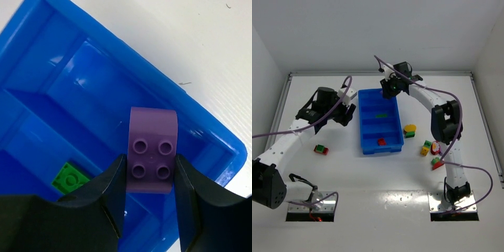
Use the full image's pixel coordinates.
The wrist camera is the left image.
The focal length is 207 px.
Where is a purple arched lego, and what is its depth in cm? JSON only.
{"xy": [152, 152], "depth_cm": 13.6}
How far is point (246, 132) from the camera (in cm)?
22.4
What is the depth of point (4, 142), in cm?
23.2
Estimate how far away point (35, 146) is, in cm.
23.8
